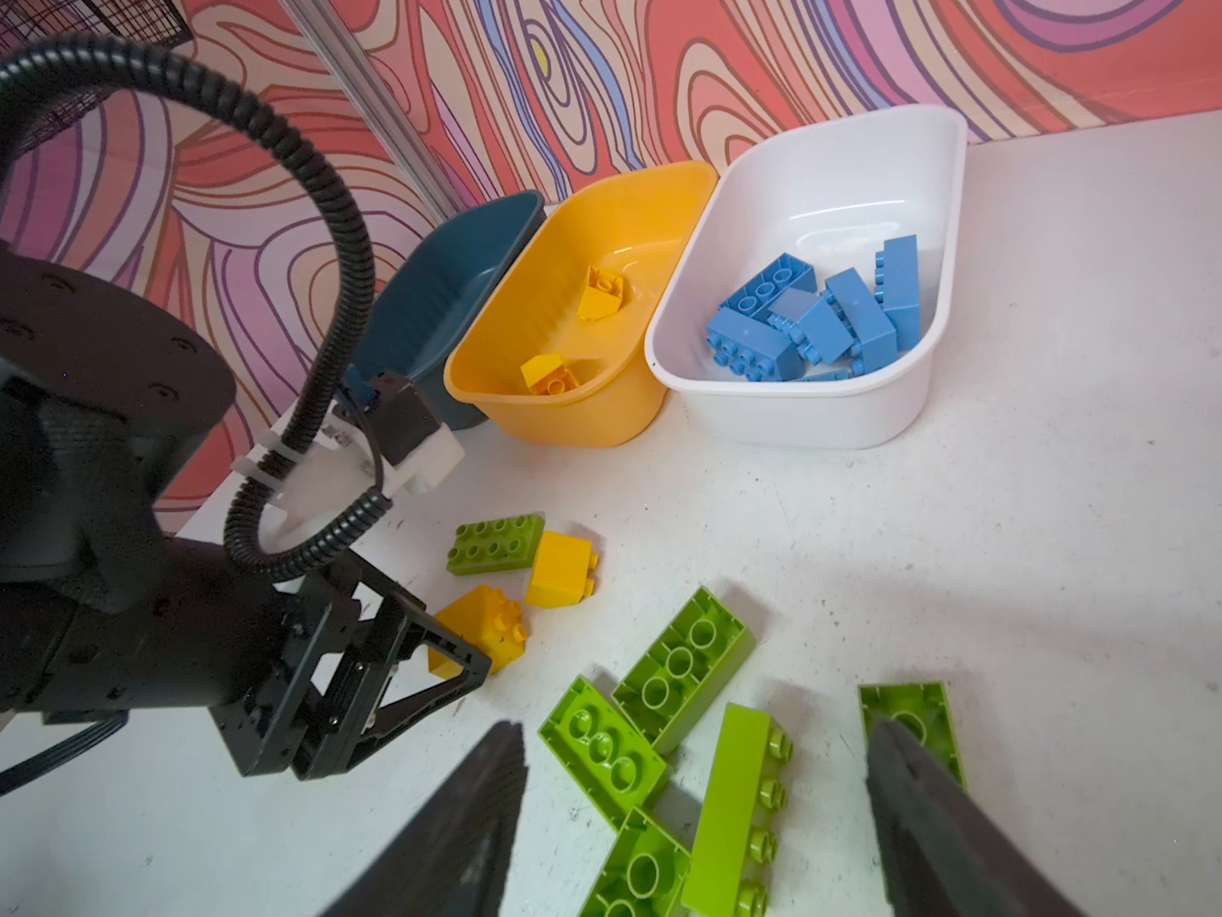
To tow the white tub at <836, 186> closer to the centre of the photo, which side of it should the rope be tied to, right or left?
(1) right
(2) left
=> 2
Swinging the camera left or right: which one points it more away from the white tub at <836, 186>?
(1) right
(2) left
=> 2
